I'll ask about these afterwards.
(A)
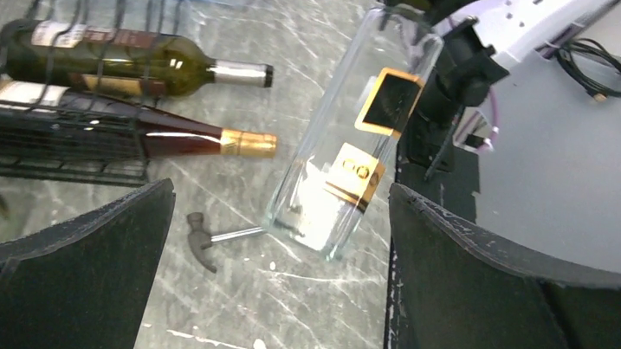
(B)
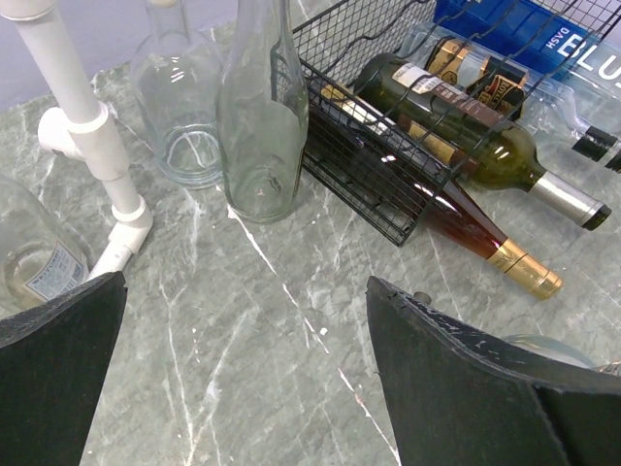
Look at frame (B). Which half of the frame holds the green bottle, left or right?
Right
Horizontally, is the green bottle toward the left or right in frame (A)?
Left
